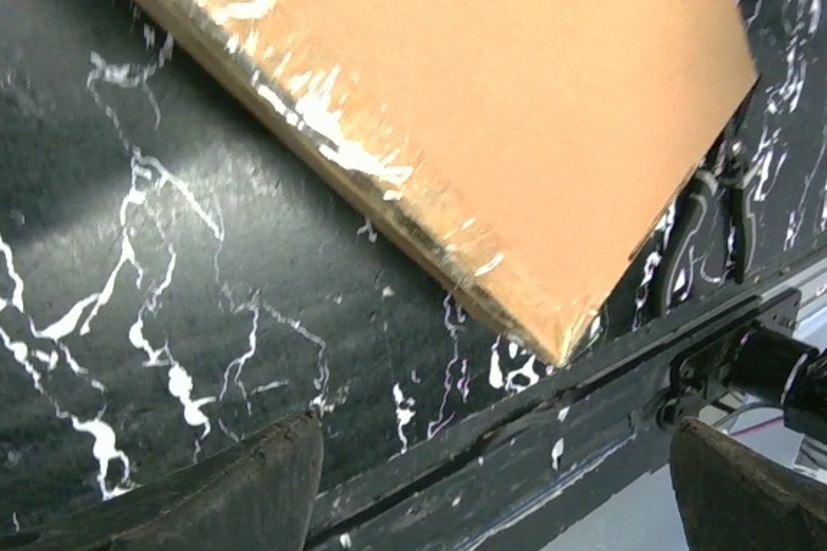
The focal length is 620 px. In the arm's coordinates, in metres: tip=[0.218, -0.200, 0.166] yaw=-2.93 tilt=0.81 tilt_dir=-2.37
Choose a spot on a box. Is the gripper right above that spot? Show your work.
Box: at (508, 123)
Where the gripper would land: (251, 266)
Gap right in the picture: about 0.078 m
Gap up in the picture: about 0.054 m
Picture right, in the arm's axes = (cos(yaw), sin(yaw)) = (cos(-2.93), sin(-2.93)) = (-0.978, -0.210)
Picture up, in the arm's axes = (-sin(yaw), cos(yaw)) = (0.210, -0.978)
Move = gap right * picture right + gap up * picture up = 0.078 * (-0.978, -0.210) + 0.054 * (0.210, -0.978) = (-0.065, -0.069) m
New position = tip + move = (0.218, -0.200) + (-0.065, -0.069) = (0.153, -0.269) m
Length of the move = sqrt((-0.065)^2 + (-0.069)^2) = 0.095 m
Lined up (within 0.02 m)? 0.095 >= 0.02, so no
